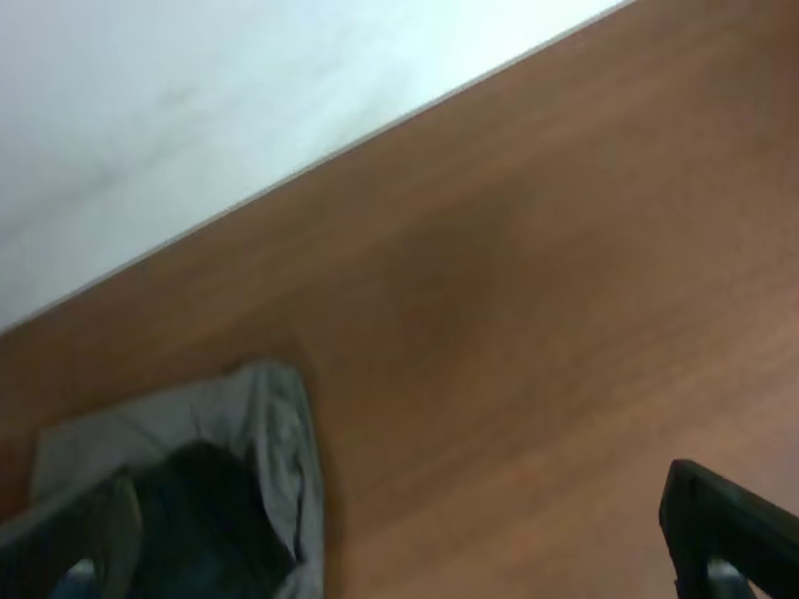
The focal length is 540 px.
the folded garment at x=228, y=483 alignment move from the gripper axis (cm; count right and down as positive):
(-15.3, 27.5)
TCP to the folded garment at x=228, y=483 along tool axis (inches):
10.9
